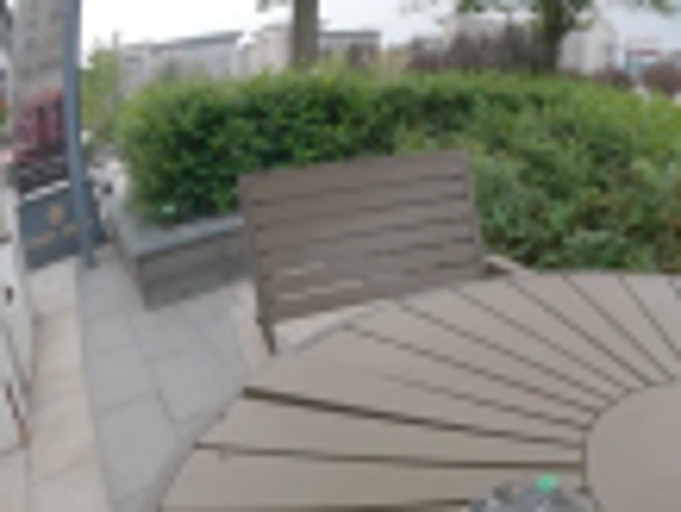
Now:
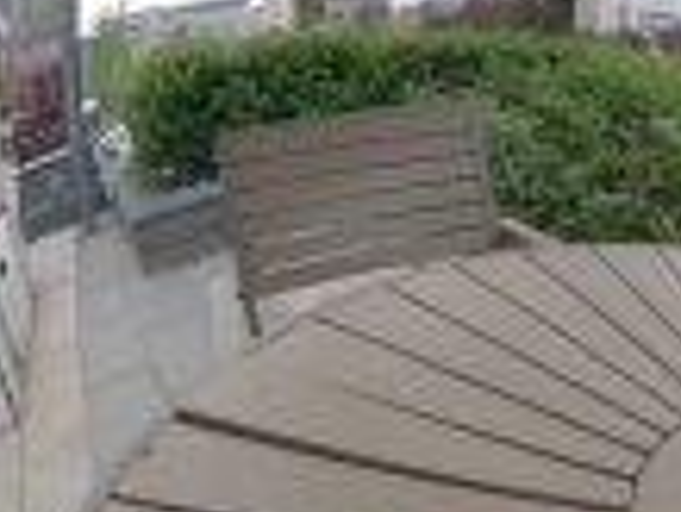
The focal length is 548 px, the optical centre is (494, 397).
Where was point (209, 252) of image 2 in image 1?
[207, 289]
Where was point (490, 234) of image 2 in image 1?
[479, 267]
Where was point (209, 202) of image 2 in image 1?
[209, 240]
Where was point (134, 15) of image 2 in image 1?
[128, 48]
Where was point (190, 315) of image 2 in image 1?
[193, 347]
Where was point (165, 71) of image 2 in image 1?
[167, 109]
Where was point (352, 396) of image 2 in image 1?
[380, 378]
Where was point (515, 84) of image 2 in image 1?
[502, 127]
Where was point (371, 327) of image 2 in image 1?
[390, 333]
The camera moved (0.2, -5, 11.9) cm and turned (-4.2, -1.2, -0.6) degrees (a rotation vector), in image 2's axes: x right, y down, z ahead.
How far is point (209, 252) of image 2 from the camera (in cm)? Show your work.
Same point in image 1: (207, 289)
Lens distortion: too large to triangulate
Estimated depth ≈ 277.6 cm
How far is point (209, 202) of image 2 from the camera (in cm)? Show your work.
Same point in image 1: (209, 240)
Lens distortion: too large to triangulate
Estimated depth ≈ 263.7 cm
